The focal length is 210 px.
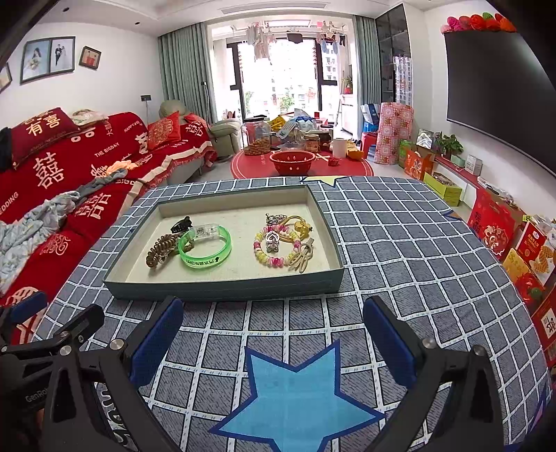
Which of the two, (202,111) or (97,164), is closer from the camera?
(97,164)

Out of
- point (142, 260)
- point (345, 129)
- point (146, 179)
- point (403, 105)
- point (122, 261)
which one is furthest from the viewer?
point (345, 129)

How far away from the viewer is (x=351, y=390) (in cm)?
13.3

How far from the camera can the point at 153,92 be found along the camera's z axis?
2.241 metres

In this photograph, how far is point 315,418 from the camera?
11.8 cm

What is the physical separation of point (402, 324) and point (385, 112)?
104.87 inches

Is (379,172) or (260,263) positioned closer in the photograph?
(260,263)

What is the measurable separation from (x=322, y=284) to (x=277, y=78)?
4674 mm

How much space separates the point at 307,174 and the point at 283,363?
752 millimetres

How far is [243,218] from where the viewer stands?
35.2 centimetres

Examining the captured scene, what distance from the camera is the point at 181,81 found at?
245.0cm

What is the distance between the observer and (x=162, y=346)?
7.0 cm

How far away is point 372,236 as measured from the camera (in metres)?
0.291

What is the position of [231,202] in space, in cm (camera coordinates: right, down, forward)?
(-7.2, -6.3, 37.5)

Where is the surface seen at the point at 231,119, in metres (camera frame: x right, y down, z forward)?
(-0.603, -1.746, 2.780)

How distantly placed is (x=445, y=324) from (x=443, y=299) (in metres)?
0.036

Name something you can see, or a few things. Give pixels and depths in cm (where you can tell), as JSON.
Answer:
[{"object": "gold hair tie", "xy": [300, 224]}, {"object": "red-covered sofa", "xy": [70, 173]}, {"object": "shallow grey-blue box tray", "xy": [222, 288], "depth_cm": 20.7}, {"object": "TV", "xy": [500, 90]}, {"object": "pink-and-yellow bead bracelet", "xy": [274, 249]}, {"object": "brown coiled hair tie", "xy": [160, 248]}]

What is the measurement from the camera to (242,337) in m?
0.186
